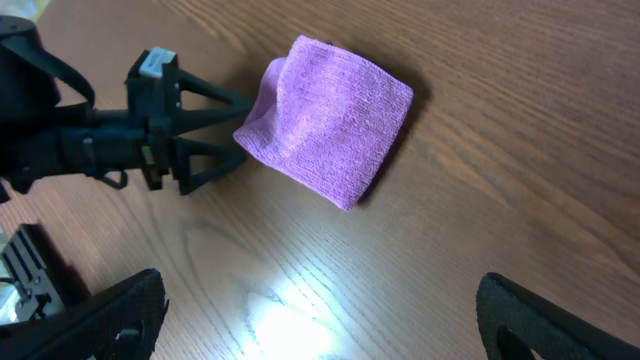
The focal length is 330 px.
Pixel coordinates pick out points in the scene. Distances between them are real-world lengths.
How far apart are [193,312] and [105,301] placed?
1.059ft

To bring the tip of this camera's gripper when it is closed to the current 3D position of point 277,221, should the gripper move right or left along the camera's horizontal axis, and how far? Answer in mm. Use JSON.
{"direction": "left", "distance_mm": 42}

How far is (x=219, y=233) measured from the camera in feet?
1.21

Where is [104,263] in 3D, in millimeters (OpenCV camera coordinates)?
(-280, 112, 423)

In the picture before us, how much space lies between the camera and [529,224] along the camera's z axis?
26.3 cm

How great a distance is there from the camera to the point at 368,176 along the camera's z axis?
11.84 inches

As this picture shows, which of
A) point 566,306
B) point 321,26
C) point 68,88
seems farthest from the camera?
point 68,88

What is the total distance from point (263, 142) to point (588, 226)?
28.7 centimetres

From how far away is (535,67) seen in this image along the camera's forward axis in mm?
287

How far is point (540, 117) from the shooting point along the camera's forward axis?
277mm

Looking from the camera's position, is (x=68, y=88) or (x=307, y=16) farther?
(x=68, y=88)

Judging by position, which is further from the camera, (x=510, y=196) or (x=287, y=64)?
(x=287, y=64)

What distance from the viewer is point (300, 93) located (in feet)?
1.02

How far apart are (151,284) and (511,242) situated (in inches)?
10.66

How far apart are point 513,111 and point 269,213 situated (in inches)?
10.01

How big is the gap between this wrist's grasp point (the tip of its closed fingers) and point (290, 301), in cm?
24.3

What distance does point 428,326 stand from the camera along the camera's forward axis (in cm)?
27.2

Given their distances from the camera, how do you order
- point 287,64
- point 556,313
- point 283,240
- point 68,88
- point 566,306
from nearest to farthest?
point 556,313 < point 566,306 < point 287,64 < point 283,240 < point 68,88

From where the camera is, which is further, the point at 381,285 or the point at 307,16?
the point at 307,16

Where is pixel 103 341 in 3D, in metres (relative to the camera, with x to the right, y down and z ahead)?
(-0.048, 0.037, 0.072)

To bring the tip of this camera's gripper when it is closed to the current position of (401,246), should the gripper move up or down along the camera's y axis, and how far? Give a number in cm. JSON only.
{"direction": "down", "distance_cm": 2.7}

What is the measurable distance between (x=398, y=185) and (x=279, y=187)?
12.7cm

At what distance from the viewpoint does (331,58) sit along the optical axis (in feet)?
0.96

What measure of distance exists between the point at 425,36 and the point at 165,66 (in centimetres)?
25.4

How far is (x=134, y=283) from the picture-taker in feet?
0.27

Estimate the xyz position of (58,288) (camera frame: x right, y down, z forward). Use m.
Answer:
(-0.334, 0.142, 0.415)

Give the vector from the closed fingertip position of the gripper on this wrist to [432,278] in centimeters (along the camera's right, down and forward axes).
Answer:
(10.0, 5.2, 18.5)
